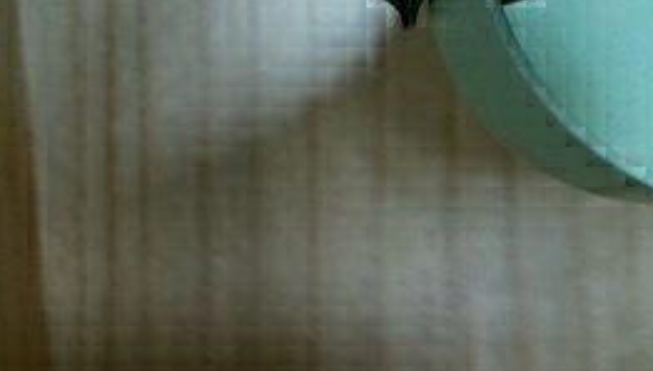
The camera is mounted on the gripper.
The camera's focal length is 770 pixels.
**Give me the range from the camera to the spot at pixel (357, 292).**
about 25.0 centimetres

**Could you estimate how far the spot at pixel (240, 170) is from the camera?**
about 24.9 centimetres

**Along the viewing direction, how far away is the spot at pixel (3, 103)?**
about 22.6 centimetres

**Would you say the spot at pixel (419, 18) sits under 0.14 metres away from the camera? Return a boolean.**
false

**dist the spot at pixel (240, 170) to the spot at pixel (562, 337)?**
about 11.5 centimetres

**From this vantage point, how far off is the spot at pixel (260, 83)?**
about 25.0 centimetres

